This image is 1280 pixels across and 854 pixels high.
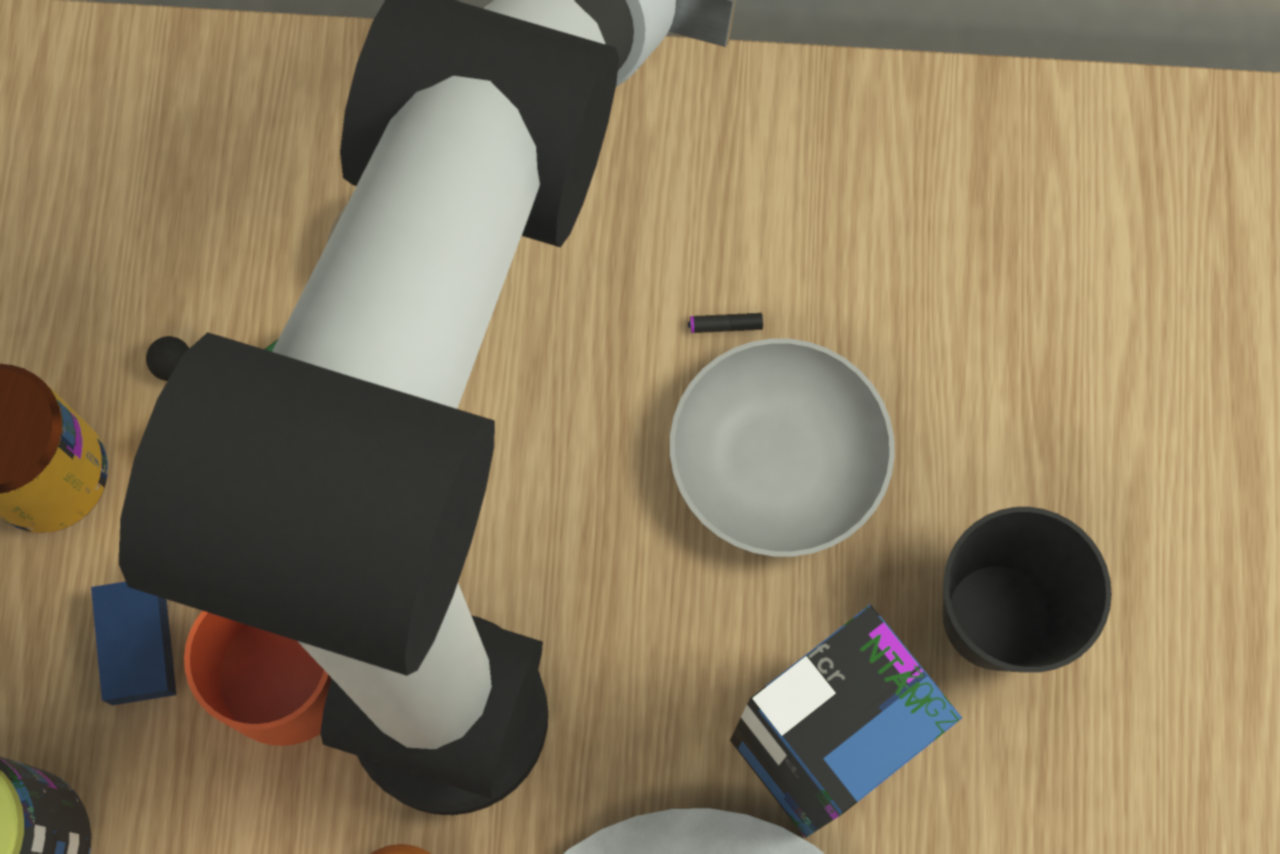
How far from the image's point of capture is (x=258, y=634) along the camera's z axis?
1170 millimetres

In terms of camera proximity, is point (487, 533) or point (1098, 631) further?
point (487, 533)

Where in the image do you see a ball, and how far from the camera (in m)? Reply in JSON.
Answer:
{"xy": [165, 356], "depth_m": 1.189}

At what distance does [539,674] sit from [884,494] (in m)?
0.223

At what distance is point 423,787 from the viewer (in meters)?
1.118

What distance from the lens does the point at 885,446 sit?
1.174 meters

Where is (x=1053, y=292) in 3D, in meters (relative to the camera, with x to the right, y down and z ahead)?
(0.253, -0.082, 1.231)

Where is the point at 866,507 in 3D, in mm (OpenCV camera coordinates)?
(132, 47, 1167)

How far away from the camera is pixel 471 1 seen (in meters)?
1.334

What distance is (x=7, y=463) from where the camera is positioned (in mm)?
1086

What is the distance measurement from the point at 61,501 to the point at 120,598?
0.213ft

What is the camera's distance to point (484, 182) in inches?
29.39

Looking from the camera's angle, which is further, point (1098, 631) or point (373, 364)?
point (1098, 631)

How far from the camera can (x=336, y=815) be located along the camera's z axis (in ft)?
3.768

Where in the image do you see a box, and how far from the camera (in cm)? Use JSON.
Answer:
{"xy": [841, 721], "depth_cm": 96.4}

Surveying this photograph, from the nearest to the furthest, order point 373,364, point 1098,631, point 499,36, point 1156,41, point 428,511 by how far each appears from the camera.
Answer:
1. point 428,511
2. point 373,364
3. point 499,36
4. point 1098,631
5. point 1156,41

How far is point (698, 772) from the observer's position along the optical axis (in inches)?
45.50

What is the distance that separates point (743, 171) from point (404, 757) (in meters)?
0.438

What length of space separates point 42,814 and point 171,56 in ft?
1.601
